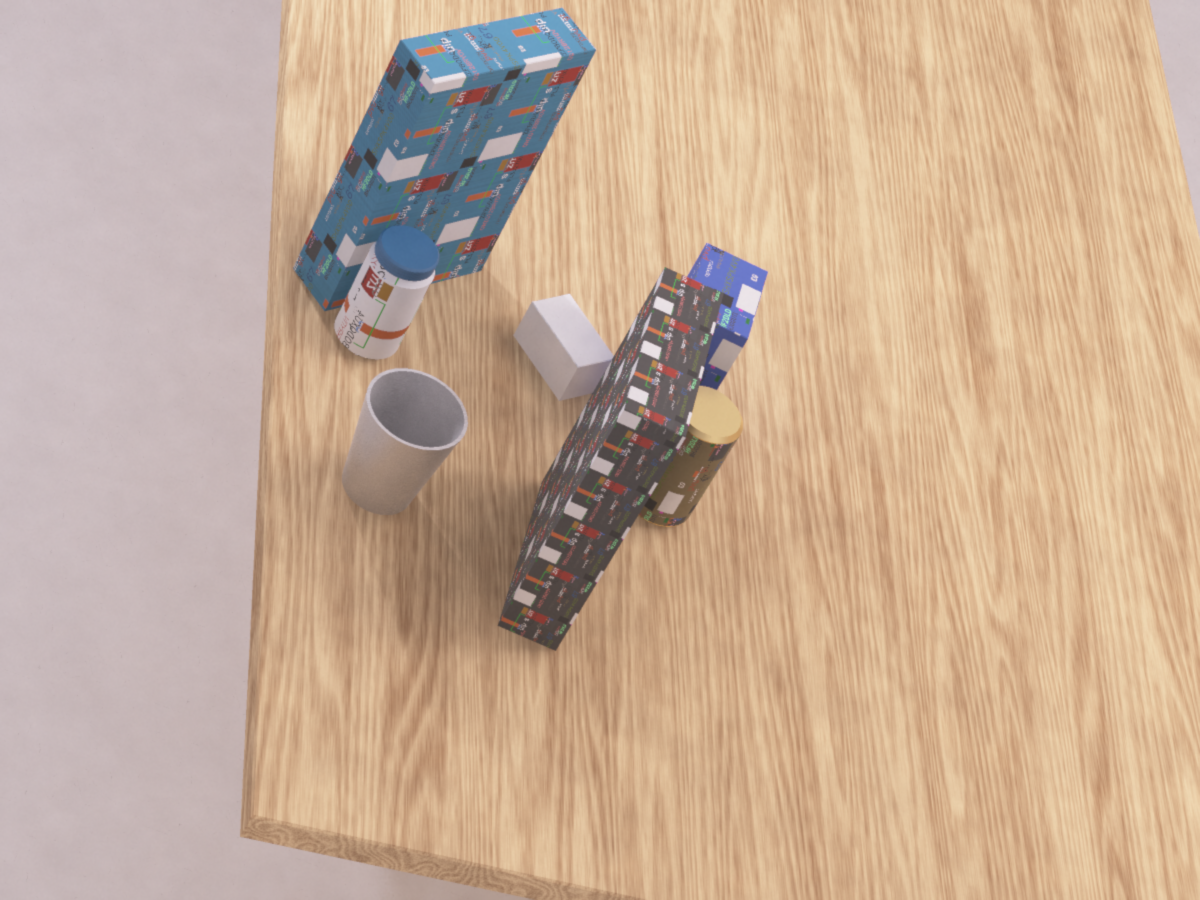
Distance from camera to the cup seen at (401, 439): does it exceed 4 ft? Return a boolean.
True
Ranking the box seen at (563, 346) and the spot at pixel (147, 332) by distance from the camera, which comes out farther?
The spot at pixel (147, 332).
Has the spot at pixel (309, 266) got more than 14 ft of space between it and the camera? Return a boolean.
False
How much extra distance from the camera does the spot at pixel (1024, 74) have compared with the spot at pixel (563, 19)?
2.4 ft.
